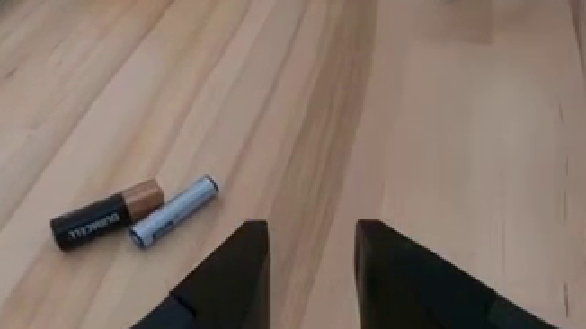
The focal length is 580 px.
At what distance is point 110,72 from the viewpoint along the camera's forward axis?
13.19 inches

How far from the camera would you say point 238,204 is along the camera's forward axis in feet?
0.85

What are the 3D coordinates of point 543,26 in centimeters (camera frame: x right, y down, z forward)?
(14.9, -8.3, 35.4)

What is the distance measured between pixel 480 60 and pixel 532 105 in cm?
4.4

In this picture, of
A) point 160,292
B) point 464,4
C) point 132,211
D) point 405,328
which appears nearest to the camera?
point 405,328

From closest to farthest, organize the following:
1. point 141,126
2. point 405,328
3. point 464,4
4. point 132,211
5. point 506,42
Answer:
point 405,328 → point 132,211 → point 141,126 → point 506,42 → point 464,4

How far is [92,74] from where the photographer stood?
33.6cm

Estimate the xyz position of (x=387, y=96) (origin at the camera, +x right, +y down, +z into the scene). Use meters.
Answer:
(0.049, -0.036, 0.311)

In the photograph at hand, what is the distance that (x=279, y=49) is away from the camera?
1.134 ft

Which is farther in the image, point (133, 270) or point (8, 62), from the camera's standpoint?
point (8, 62)

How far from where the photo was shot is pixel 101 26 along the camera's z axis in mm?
374

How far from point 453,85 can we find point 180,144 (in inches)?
5.83

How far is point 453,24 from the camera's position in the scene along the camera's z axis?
0.36 m

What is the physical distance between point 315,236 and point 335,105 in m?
0.09

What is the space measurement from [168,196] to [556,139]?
185mm

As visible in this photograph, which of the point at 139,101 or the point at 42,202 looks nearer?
the point at 42,202

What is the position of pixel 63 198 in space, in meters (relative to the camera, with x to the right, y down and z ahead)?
(-0.107, 0.016, 0.265)

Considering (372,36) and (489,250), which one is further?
(372,36)

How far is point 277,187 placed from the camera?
266 mm

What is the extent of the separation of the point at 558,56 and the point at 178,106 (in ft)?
0.69

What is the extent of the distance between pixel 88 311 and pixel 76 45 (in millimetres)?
198

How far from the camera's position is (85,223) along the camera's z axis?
241 mm

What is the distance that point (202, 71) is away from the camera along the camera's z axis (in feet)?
1.09
